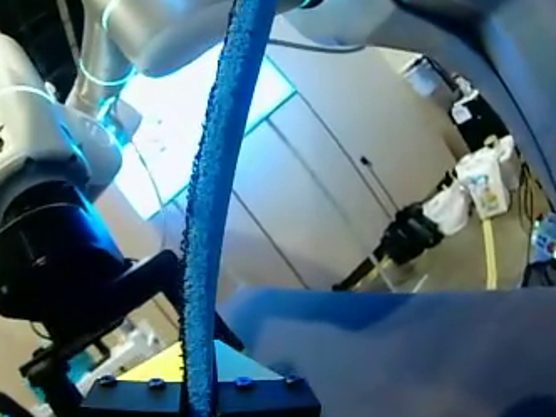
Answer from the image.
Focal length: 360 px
Point (317,375) appears at a camera distance of 0.37 m.
From where the picture was taken, point (478,225) is about 1.89 m away.
Depth-wise, point (56,0) exceeds point (392,144) by 0.61 m.
Point (236,241) sits 2.18 m from the camera.
In the comparison between point (386,365) and point (364,277), the closer to the camera is point (386,365).
Point (56,0) and point (478,225) are 4.82 m apart.
